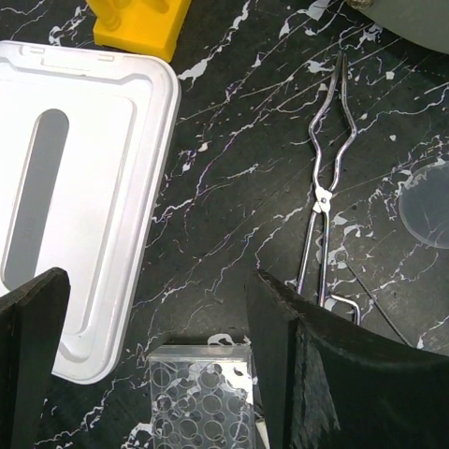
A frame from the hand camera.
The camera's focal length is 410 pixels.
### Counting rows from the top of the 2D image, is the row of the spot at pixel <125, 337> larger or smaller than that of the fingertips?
larger

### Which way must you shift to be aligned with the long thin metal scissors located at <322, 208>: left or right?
right

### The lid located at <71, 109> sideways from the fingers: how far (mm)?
83 millimeters to the left

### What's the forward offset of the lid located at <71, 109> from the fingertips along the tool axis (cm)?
23.5 centimeters

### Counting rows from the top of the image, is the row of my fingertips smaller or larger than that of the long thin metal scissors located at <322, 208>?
larger

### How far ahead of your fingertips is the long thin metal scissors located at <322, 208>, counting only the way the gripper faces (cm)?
12.5 centimeters

